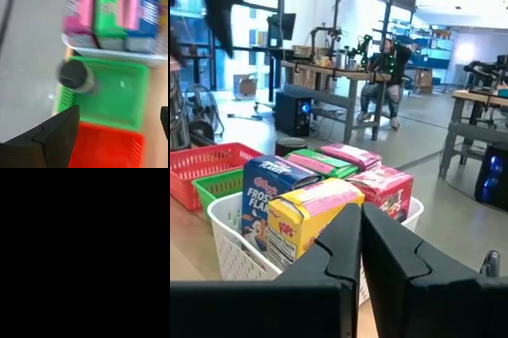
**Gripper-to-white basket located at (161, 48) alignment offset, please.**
Correction is 9.1cm right and 2.4cm up.

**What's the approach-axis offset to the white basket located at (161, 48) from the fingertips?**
Roughly 19.0cm ahead of the tips.

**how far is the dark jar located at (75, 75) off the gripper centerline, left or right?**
About 5.7cm left.

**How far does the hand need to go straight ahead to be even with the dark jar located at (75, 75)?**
The dark jar located at (75, 75) is 11.8cm ahead.

